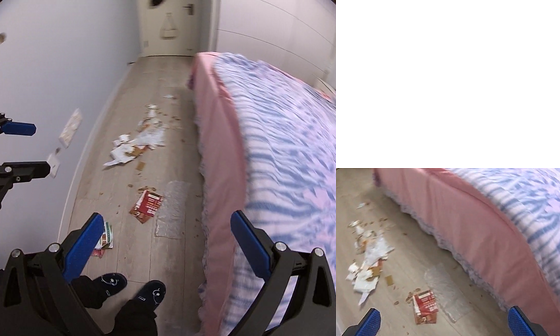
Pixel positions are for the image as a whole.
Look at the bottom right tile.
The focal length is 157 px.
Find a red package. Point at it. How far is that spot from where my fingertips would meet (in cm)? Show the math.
Where the fingertips would meet: at (443, 305), depth: about 13.1 cm
Red package: at (425, 307), depth: about 80.2 cm
Forward = object depth - fingertip depth = 80.2 - 13.1 = 67.1 cm
Right of the fingertips: about -9.6 cm
Down from the fingertips: about 18.8 cm
Total distance = sqrt(forward^2 + right^2 + down^2) = sqrt(67.1^2 + (-9.6)^2 + 18.8^2) = 70.3 cm
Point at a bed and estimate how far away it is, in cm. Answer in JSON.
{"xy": [471, 214], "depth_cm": 55.3}
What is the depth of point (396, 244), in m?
0.99
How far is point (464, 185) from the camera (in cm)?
50.2
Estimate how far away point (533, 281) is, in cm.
48.2
